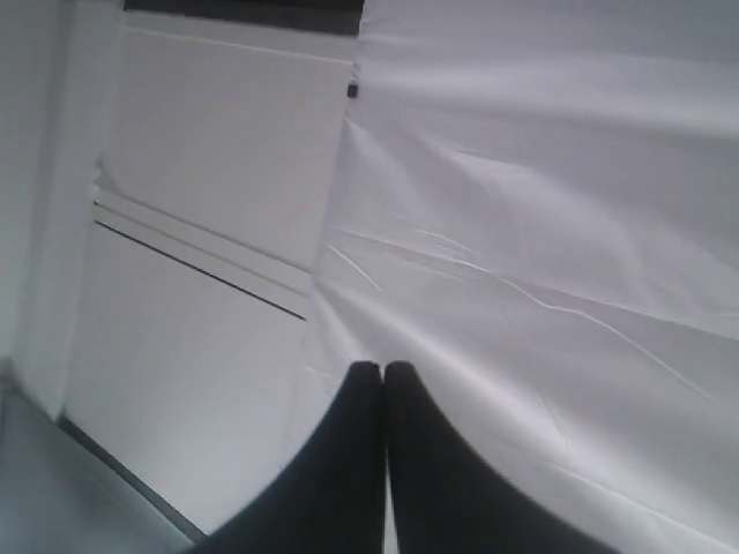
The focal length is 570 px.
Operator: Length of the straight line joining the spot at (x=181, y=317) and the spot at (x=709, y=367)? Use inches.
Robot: Best guess: 43.3 inches.
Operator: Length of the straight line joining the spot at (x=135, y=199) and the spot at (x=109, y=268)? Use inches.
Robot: Best guess: 8.6 inches.
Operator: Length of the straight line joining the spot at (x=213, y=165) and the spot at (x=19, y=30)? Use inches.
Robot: Best guess: 24.1 inches.
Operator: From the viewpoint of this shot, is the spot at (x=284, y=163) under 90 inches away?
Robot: Yes.
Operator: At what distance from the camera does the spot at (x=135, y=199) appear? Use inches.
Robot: It's roughly 58.0 inches from the lens.
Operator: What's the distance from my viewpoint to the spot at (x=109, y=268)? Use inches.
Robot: It's roughly 60.8 inches from the lens.
